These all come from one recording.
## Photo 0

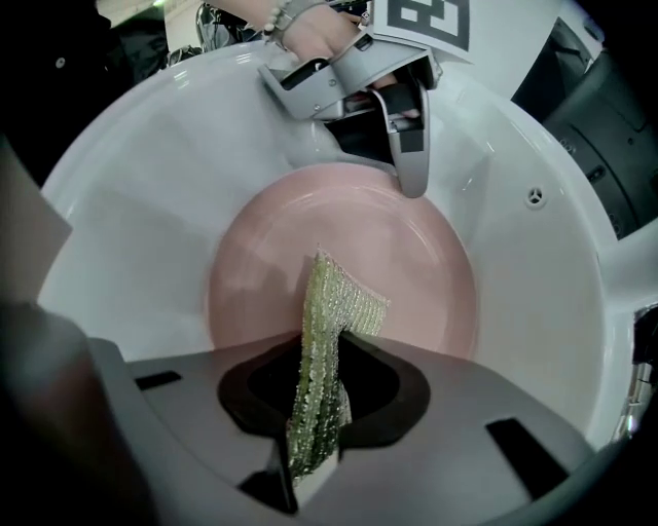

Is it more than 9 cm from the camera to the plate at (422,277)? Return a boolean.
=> True
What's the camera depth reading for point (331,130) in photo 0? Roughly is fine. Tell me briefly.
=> It's 13 cm away.
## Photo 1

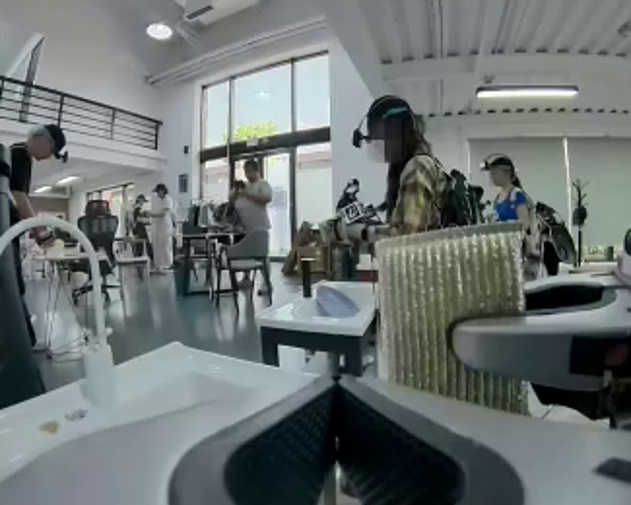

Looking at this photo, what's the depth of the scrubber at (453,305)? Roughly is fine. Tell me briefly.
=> Roughly 14 cm from the viewpoint.
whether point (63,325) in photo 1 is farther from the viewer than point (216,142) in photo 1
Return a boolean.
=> False
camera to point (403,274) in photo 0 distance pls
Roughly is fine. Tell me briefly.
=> Somewhere near 16 cm.
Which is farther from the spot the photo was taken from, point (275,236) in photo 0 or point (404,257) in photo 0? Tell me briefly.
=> Point (404,257) in photo 0, by depth.
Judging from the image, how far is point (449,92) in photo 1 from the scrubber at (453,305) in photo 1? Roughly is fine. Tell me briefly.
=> 434 cm or so.
